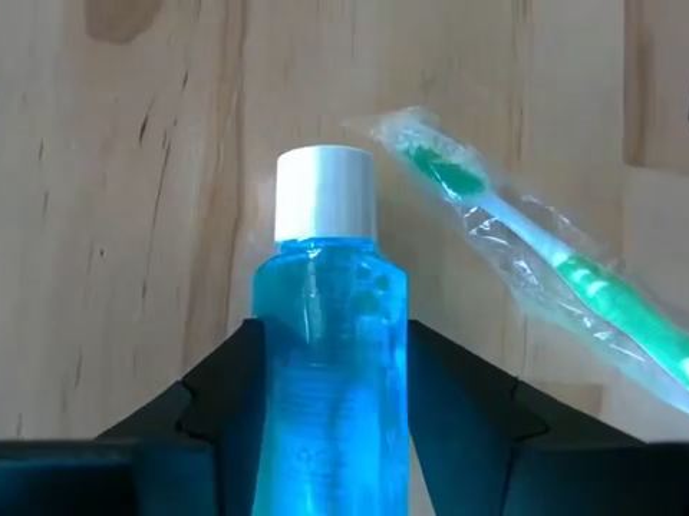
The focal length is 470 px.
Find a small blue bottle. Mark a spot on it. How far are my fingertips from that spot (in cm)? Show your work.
Where the fingertips would meet: at (327, 343), depth ≈ 11.0 cm
Small blue bottle: at (330, 298), depth ≈ 9.3 cm
Ahead = object depth - fingertip depth = 9.3 - 11.0 = -1.7 cm
Right of the fingertips ≈ -0.1 cm
Down from the fingertips ≈ -1.2 cm
Straight-line distance = sqrt(ahead^2 + right^2 + down^2) = sqrt((-1.7)^2 + (-0.1)^2 + (-1.2)^2) = 2.1 cm
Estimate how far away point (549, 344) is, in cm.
12.8
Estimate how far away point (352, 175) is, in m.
0.099
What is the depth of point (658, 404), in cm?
13.3
